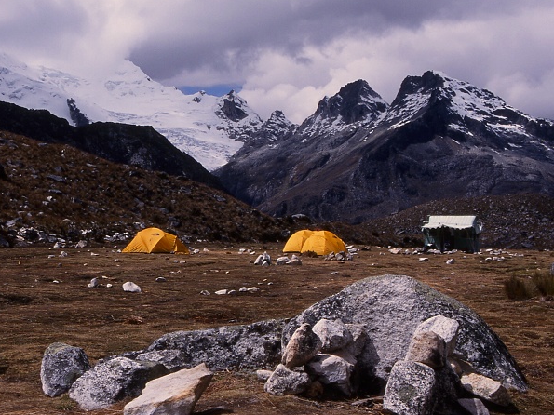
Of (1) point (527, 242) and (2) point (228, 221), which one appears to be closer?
(2) point (228, 221)

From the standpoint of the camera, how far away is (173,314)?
12.9 meters

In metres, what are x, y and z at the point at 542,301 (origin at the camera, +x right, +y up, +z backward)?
(7.03, -2.48, -15.47)

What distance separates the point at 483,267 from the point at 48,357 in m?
23.9

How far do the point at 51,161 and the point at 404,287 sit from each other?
42.8 metres

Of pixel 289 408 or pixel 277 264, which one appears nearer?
pixel 289 408

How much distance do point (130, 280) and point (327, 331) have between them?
1378 cm

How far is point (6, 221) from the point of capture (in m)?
32.4

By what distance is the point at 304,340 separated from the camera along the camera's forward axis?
6508mm

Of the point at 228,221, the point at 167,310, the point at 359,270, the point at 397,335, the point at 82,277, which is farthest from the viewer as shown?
the point at 228,221

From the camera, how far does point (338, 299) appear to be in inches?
305

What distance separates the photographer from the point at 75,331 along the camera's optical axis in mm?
10615

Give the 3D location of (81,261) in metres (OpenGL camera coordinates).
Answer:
(-8.17, -2.28, -24.18)

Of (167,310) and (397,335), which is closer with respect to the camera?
(397,335)

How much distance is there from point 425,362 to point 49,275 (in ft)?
52.1

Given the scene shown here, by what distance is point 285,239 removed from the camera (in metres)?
49.4

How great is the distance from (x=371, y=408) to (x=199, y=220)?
1591 inches

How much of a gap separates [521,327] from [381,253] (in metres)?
27.1

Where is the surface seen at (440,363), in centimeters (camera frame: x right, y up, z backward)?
(177, -168, -628)

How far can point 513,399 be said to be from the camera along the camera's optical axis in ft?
22.4

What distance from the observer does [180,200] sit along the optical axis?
48.7 m

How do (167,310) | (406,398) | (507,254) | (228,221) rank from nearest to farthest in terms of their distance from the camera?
(406,398) → (167,310) → (507,254) → (228,221)

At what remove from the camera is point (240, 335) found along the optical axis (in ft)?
26.0
